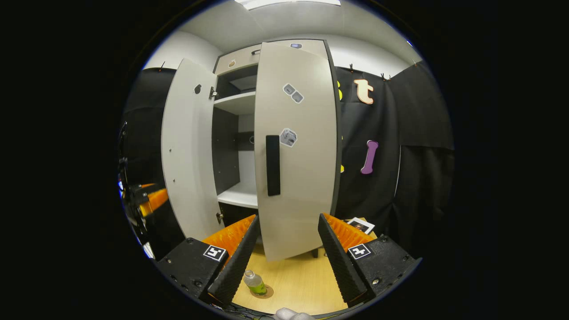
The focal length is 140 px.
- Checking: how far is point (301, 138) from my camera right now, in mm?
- 345mm
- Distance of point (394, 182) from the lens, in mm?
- 877mm
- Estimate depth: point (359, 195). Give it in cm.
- 95cm
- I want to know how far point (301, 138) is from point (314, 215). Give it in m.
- 0.27m
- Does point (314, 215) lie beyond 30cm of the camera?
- Yes
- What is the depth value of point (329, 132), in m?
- 0.38m
